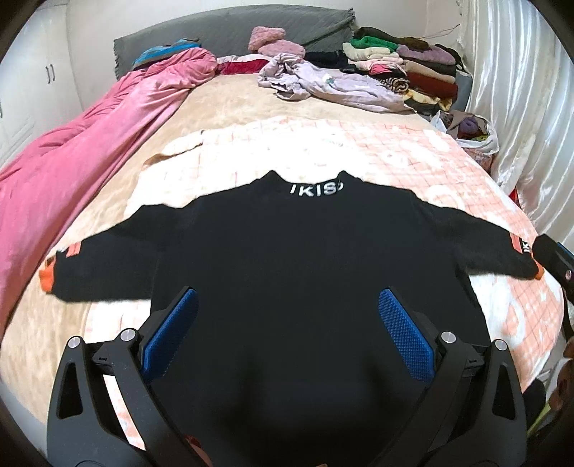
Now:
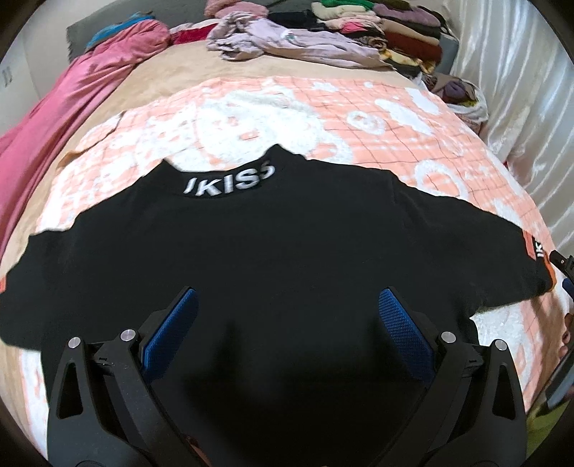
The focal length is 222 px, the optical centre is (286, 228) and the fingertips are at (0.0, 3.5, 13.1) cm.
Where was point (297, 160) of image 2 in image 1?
[357, 181]
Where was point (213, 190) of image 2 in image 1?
[309, 193]
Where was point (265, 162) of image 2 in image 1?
[339, 180]
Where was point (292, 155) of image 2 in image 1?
[353, 177]
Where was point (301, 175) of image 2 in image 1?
[360, 190]
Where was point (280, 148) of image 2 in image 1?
[345, 173]
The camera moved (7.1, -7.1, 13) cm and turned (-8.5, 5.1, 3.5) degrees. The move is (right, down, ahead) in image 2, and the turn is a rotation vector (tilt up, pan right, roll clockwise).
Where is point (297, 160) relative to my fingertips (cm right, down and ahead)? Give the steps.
In image 1: (357, 181)
Lens distortion: too large to triangulate
Depth: about 22.5 cm
Right of the camera: about 1.2 cm
Down from the camera: about -7.2 cm
From the fingertips = (right, down, depth) - fingertips = (1.2, -7.2, 22.5) - (0.0, 3.5, 13.1) = (1.2, -10.7, 9.4) cm
Is that point where the fingertips would close? no
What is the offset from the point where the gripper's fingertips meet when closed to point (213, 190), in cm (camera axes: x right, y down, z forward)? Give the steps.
In image 1: (309, 193)
Lens distortion: too large to triangulate
Depth: about 20.4 cm
Right of the camera: about -7.1 cm
Down from the camera: about -3.7 cm
From the fingertips = (right, down, depth) - fingertips = (-7.1, -3.7, 20.4) - (0.0, 3.5, 13.1) = (-7.1, -7.2, 7.3) cm
Is that point where the fingertips would close? no
